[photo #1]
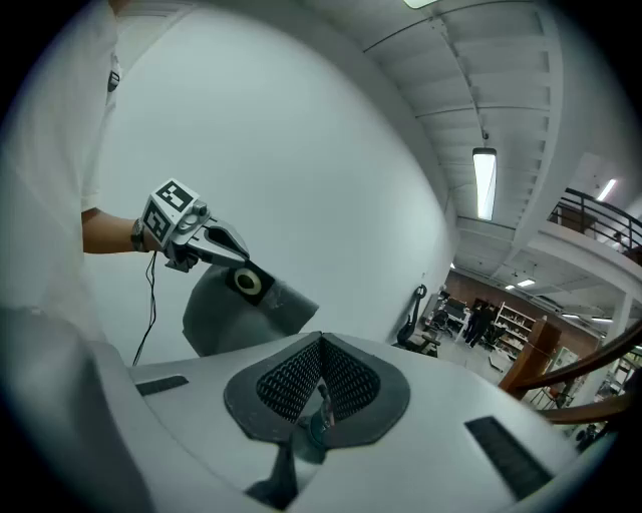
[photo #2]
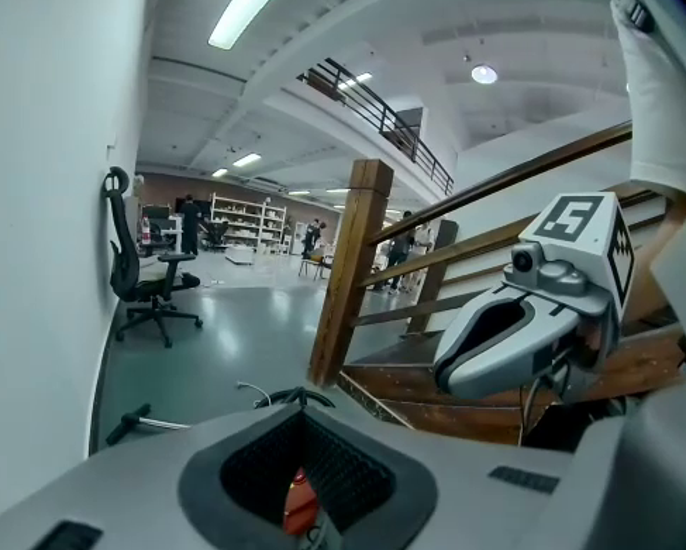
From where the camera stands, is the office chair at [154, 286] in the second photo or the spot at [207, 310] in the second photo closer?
The office chair at [154, 286] in the second photo is closest.
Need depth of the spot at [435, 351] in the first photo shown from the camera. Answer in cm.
About 141.4 cm from the camera.
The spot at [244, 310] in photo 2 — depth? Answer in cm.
Roughly 199.5 cm from the viewpoint.
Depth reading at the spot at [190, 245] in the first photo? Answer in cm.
The depth is 18.7 cm.
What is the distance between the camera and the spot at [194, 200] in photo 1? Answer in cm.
I'd estimate 20.2 cm.
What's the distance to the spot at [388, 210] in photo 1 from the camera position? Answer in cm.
The depth is 102.7 cm.
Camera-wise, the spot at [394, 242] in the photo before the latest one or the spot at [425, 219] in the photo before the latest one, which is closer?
The closer one is the spot at [394, 242] in the photo before the latest one.
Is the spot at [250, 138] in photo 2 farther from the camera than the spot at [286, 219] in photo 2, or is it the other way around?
Probably the spot at [286, 219] in photo 2.
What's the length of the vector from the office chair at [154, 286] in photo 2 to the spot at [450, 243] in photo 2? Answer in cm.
Close to 245.1 cm.
